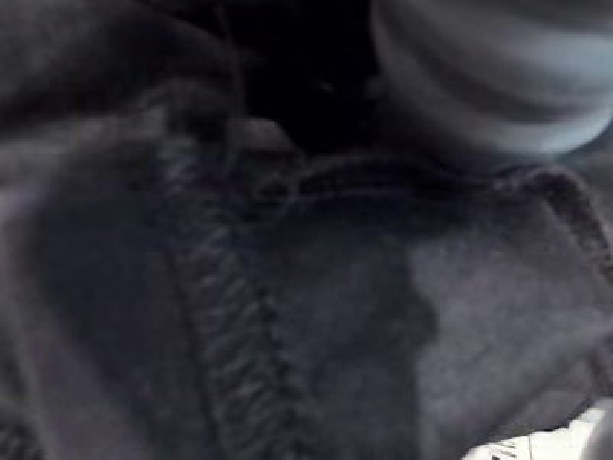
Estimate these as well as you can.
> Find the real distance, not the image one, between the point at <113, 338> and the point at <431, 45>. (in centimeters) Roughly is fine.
Straight line: 6 centimeters.
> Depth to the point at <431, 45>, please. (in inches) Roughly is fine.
That's 3 inches.
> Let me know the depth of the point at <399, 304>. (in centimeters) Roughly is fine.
That's 7 centimeters.
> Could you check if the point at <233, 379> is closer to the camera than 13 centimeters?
yes
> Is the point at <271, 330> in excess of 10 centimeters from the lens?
no
